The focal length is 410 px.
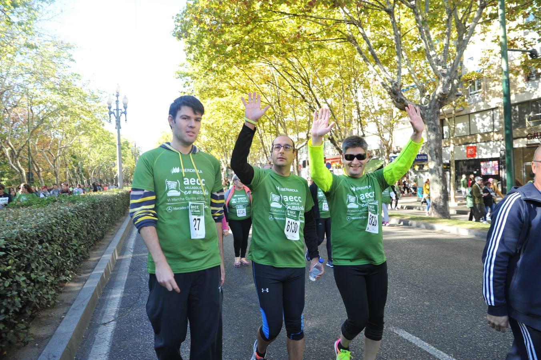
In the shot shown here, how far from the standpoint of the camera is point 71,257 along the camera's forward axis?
6051 millimetres

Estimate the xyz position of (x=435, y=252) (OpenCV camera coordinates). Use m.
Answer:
(3.56, 1.56, 8.83)

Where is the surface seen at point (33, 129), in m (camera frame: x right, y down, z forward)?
(-14.96, -3.20, 25.86)

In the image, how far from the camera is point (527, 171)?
81.5 ft

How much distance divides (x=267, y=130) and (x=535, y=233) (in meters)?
35.9

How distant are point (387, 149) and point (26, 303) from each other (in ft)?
80.5

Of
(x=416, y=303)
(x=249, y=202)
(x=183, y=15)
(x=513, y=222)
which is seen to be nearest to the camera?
(x=513, y=222)

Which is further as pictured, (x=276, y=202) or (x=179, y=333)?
(x=276, y=202)

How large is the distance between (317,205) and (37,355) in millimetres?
5109

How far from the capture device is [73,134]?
121 feet

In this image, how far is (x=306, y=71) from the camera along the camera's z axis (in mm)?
22062

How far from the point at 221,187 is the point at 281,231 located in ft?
2.14

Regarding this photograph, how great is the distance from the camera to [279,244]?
10.5 ft

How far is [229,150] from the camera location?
52.5m

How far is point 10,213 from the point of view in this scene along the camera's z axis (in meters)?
6.41

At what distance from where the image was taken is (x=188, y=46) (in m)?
16.4

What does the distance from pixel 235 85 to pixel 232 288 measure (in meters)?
20.9

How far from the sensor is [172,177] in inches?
102

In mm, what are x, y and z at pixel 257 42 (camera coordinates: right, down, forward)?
(-467, -4941, 14703)

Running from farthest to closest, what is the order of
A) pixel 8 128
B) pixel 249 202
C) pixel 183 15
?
pixel 8 128 → pixel 183 15 → pixel 249 202

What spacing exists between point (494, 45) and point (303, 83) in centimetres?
1128

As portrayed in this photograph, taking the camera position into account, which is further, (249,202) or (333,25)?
(333,25)

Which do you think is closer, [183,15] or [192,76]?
[183,15]
